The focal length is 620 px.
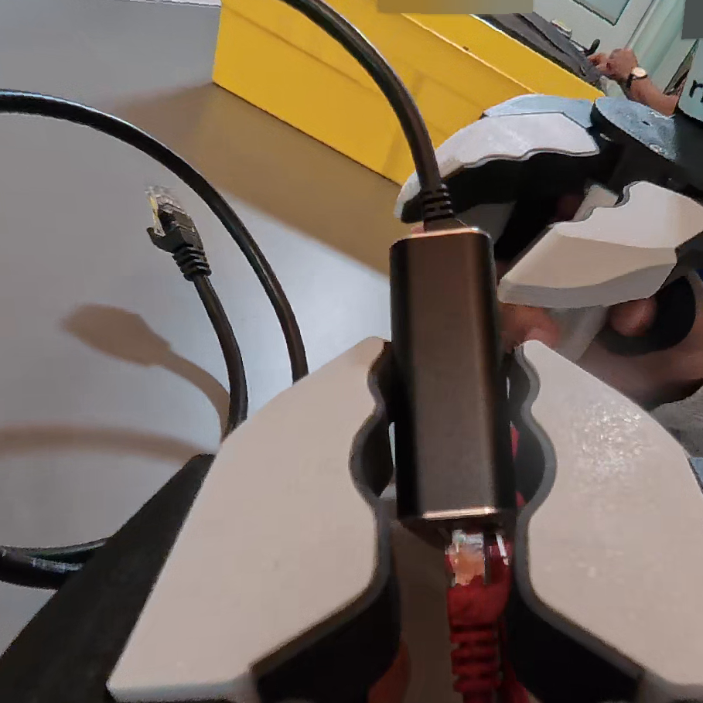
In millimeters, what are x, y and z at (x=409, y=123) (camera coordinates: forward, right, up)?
(139, 15, 49)

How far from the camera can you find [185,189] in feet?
1.13

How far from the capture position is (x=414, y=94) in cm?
42.4

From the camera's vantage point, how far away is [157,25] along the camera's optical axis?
524 millimetres

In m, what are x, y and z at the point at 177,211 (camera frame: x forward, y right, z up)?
(0.251, -0.059, 0.051)

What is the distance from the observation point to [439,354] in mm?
115

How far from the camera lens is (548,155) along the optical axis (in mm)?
192

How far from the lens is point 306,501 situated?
0.284ft

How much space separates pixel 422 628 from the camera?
187 millimetres

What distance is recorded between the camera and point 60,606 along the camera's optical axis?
3.03 inches

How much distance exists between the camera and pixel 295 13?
0.42 m
